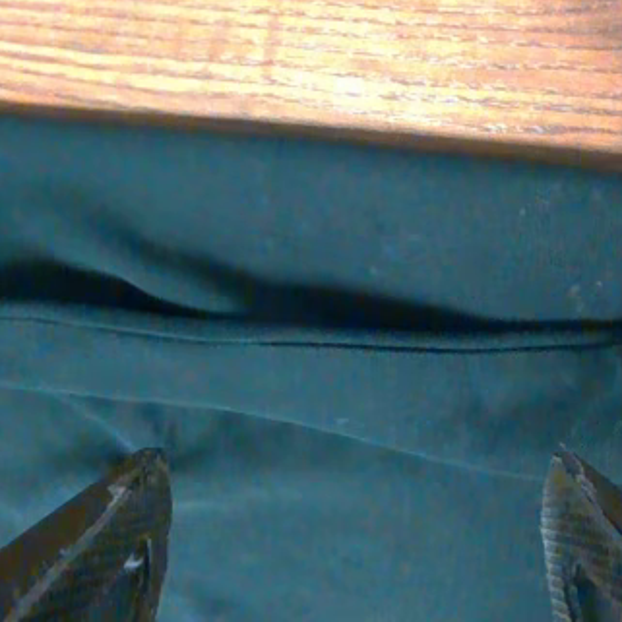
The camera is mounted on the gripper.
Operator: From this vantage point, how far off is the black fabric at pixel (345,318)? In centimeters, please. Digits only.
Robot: 25
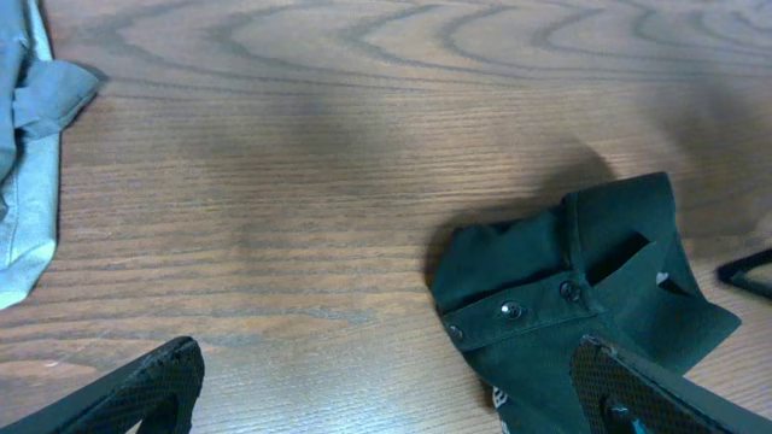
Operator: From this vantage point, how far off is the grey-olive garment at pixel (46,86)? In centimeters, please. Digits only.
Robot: 26
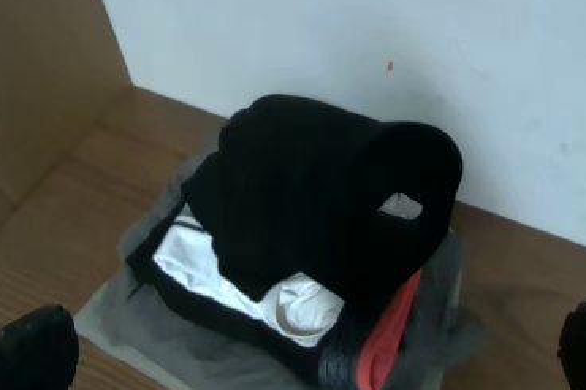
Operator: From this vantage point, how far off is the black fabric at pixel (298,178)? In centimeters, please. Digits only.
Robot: 45
